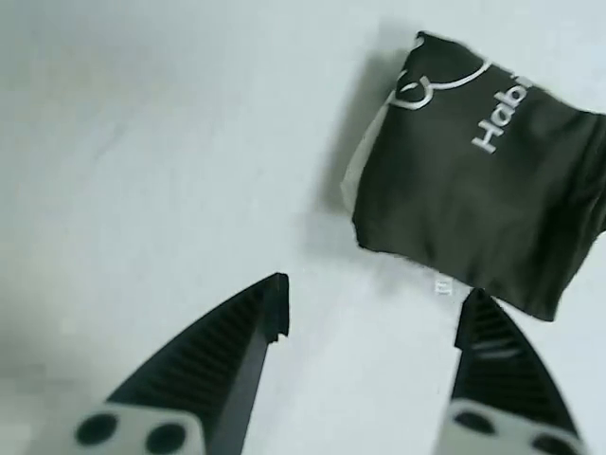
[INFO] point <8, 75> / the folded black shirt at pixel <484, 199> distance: 12.3 inches.
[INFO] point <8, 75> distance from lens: 10.3 inches.
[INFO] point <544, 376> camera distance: 3.5 inches.
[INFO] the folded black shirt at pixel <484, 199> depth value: 11.3 inches.
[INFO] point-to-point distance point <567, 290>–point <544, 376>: 11.8 inches.
